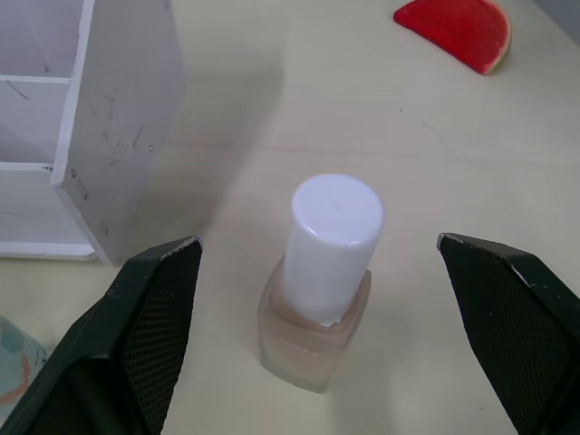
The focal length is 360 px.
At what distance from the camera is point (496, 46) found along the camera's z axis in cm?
35.0

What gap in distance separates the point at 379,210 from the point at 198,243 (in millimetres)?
50

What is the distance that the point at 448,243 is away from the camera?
0.10 metres

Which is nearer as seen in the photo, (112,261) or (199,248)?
(199,248)

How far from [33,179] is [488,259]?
171mm

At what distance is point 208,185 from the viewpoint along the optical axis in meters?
0.24

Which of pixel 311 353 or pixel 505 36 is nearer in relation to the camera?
pixel 311 353

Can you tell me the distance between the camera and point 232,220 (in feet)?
0.73

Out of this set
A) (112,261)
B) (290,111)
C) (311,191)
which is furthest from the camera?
(290,111)

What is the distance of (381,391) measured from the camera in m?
0.16

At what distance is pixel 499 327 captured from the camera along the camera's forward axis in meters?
0.07

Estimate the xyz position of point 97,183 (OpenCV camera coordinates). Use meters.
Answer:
(-0.092, -0.014, 0.170)

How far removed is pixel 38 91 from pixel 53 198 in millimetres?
62

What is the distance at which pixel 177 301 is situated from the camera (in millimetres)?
80

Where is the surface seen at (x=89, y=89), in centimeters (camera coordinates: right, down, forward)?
(-8.9, -5.4, 15.7)

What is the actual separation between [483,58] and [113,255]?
0.37 meters

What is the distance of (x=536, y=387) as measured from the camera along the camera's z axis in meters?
0.06

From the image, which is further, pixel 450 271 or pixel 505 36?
pixel 505 36

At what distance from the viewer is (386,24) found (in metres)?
0.42

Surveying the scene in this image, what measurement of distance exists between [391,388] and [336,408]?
26 mm

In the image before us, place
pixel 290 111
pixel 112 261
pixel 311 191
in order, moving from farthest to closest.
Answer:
pixel 290 111 > pixel 112 261 > pixel 311 191

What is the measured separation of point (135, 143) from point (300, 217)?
161 millimetres

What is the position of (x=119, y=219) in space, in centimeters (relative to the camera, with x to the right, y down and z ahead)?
(-9.5, 0.4, 19.7)
